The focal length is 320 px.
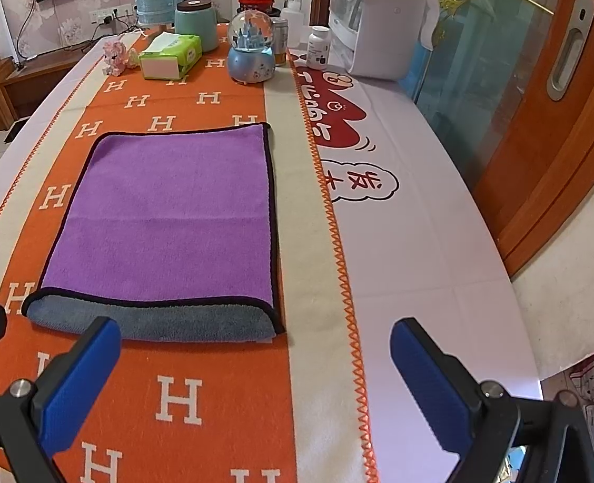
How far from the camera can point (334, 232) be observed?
0.405m

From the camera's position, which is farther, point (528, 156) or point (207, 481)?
point (528, 156)

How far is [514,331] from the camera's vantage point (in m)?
0.349

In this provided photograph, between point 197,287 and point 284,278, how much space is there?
9.7cm

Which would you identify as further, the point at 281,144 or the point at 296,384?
the point at 281,144

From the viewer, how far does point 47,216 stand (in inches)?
14.30

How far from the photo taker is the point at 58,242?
0.337 meters

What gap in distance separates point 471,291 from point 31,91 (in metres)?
2.667

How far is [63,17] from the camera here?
4.765 ft

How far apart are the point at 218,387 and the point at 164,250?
0.171 meters

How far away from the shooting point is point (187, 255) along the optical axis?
0.356 m

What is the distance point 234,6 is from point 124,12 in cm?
79.9

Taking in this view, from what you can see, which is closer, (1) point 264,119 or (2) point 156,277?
(2) point 156,277

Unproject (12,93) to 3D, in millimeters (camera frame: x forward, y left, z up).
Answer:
(1488, 2066, 1088)

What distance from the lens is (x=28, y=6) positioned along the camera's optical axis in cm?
124.4

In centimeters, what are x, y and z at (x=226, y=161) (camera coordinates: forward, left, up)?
(45.2, 10.1, 11.7)

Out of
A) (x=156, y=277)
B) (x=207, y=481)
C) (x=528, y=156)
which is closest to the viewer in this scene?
(x=207, y=481)

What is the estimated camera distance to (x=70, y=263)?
324mm

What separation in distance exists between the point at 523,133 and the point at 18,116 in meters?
2.899

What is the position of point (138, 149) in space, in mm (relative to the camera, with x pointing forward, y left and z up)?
(450, 248, 145)

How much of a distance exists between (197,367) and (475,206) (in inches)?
18.44

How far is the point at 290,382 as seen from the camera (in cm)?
29.2

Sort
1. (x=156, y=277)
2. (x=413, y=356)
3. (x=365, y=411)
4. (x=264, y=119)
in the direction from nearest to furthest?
1. (x=413, y=356)
2. (x=365, y=411)
3. (x=156, y=277)
4. (x=264, y=119)
